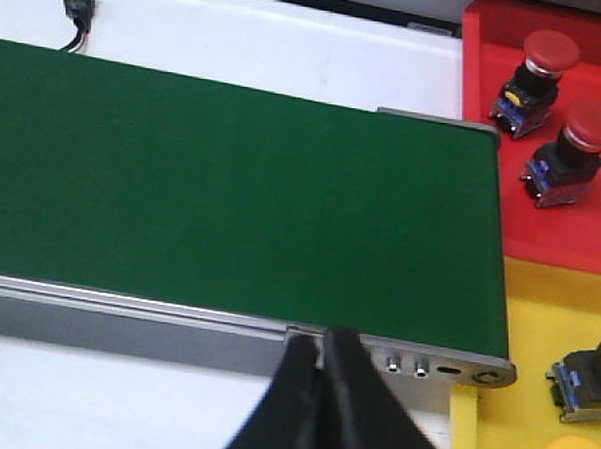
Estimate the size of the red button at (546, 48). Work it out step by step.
Real span ≈ 3.7 cm
Edges: (526, 38), (576, 63)
Span in pixels = √((576 - 526)² + (63 - 38)²) = 56 px
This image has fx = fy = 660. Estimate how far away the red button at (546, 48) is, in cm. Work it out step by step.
Distance from the camera = focal length · real span / span in pixels = 660 · 3.7 / 56 = 43.6 cm
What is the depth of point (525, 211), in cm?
45.6
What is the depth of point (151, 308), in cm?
31.2
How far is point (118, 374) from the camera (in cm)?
35.7
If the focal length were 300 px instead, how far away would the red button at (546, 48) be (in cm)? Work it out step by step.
Distance from the camera = focal length · real span / span in pixels = 300 · 3.7 / 56 = 19.8 cm
